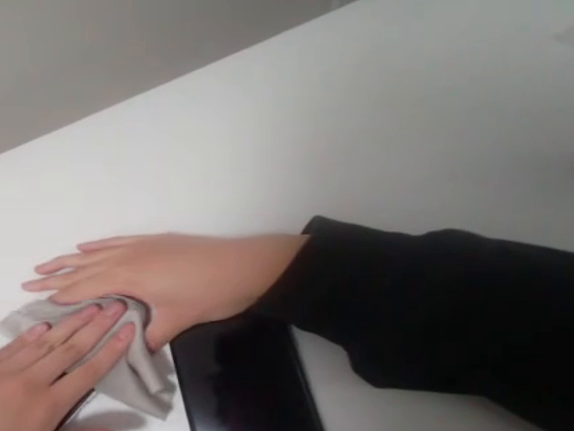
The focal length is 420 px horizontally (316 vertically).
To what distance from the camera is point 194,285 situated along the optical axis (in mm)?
252

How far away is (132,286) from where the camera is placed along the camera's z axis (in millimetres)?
248

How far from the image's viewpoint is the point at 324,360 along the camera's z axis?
27.7 centimetres

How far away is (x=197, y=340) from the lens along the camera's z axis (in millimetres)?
567

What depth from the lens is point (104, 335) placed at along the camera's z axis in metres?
0.26

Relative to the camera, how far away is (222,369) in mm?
564

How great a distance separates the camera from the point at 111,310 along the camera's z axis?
10.59 inches

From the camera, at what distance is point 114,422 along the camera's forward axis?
0.24 meters

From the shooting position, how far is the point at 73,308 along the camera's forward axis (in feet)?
0.88
